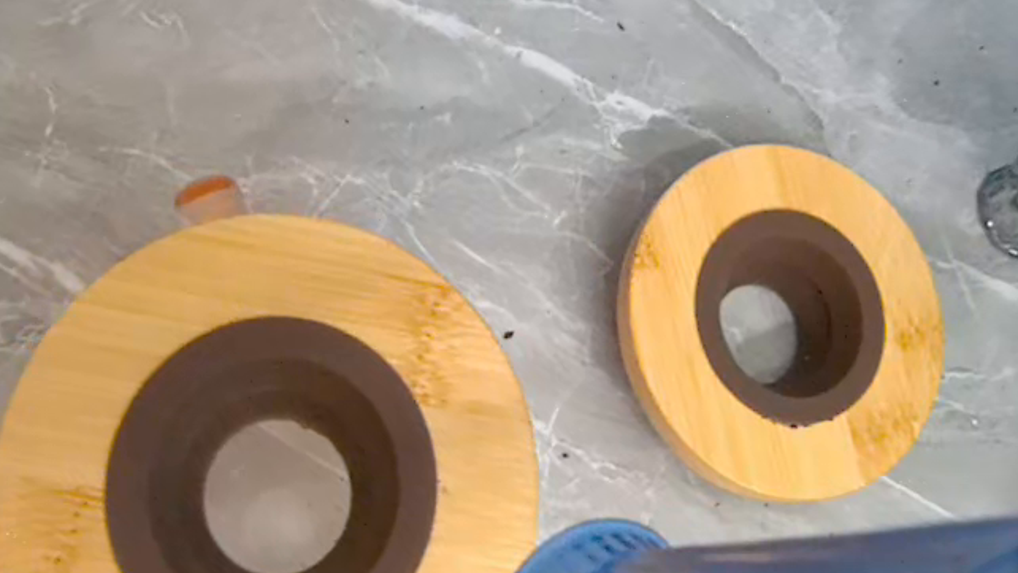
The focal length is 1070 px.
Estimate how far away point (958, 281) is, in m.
0.359
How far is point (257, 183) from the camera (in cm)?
31.2
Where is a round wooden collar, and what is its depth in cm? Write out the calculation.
Position in the image: (771, 213)
Endpoints: (780, 146), (780, 499)
Size in pixels = 499 − 146 = 353 px
Actual size ≈ 9.8 cm
Distance from the camera = focal length × actual size ÷ size in pixels = 1070 × 9.8 ÷ 353 = 29.7 cm
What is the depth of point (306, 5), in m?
0.327
